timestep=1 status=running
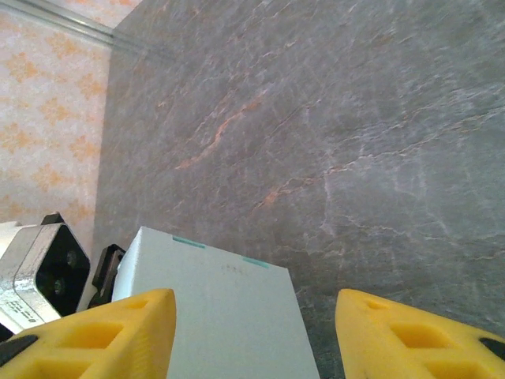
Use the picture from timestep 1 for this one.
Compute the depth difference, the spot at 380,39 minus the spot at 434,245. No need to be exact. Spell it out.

Four centimetres.

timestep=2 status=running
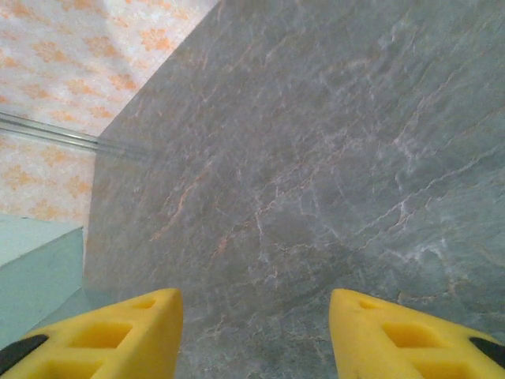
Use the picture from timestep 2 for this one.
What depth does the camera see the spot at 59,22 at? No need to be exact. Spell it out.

Forty-six centimetres.

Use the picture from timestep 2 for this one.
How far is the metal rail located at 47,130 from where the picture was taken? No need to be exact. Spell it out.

Seventy-five centimetres.

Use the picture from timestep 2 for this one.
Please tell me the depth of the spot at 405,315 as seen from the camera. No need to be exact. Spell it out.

Seven centimetres.

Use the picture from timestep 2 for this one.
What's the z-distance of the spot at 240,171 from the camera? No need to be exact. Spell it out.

Thirty-three centimetres.

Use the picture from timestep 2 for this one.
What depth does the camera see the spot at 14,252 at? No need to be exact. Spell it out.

Fifteen centimetres.

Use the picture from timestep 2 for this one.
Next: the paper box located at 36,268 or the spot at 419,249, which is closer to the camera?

The paper box located at 36,268.

